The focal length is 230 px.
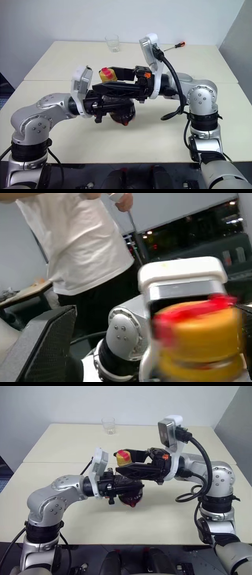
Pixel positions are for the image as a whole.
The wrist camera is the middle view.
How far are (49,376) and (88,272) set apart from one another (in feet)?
2.534

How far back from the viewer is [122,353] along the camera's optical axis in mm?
273

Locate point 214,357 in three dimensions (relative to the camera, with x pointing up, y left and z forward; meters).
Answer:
(-0.023, -0.029, 0.078)

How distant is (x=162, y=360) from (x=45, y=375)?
0.041 metres

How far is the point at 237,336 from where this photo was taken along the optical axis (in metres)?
0.079

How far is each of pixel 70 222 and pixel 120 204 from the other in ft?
0.930

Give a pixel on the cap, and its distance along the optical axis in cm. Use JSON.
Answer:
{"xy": [198, 340], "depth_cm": 7.6}

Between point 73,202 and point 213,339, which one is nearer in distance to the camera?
point 213,339

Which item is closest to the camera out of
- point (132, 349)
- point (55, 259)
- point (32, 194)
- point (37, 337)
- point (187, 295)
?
point (37, 337)

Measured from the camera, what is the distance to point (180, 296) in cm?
10.6

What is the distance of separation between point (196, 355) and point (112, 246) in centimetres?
80.9

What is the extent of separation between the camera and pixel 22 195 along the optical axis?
616 mm

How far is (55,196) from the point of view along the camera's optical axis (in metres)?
0.772

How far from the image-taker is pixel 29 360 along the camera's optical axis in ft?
0.208

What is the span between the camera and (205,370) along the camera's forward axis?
0.258 feet

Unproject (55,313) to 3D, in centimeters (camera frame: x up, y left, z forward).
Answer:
(-0.9, 2.6, 8.7)

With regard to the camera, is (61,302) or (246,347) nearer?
(246,347)

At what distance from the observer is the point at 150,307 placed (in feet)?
0.348
